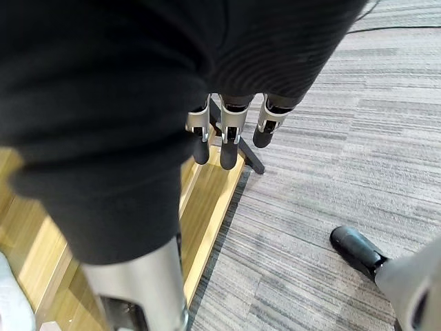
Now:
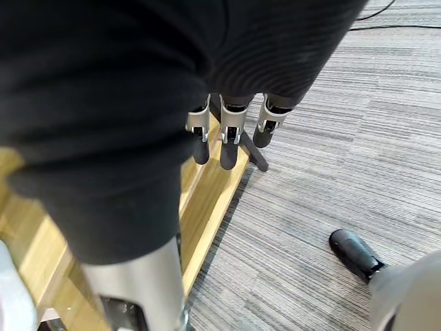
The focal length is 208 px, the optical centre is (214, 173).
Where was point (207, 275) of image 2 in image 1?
[209, 281]
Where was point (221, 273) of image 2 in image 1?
[224, 278]
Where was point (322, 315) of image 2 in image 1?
[328, 315]
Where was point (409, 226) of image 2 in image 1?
[409, 219]
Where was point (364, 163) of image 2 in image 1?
[358, 160]
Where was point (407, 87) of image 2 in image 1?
[395, 84]
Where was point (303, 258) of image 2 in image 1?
[305, 258]
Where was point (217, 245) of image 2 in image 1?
[218, 250]
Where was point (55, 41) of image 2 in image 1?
on the gripper
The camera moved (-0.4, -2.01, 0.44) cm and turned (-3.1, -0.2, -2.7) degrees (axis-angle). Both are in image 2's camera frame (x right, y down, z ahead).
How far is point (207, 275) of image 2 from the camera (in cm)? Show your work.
Same point in image 1: (209, 281)
Lens distortion: small
Corrected for the turn = (209, 281) rotated by (3.1, 0.2, 2.7) degrees = (205, 267)
Shift in y = 267 - 275 = -8 px, too small to triangulate
Depth by eye ≈ 63.4 cm
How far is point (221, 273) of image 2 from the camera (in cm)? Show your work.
Same point in image 1: (224, 278)
Lens distortion: small
Corrected for the turn = (224, 278) rotated by (3.1, 0.2, 2.7) degrees = (220, 265)
Shift in y = 265 - 273 = -8 px, too small to triangulate
Depth by eye ≈ 61.6 cm
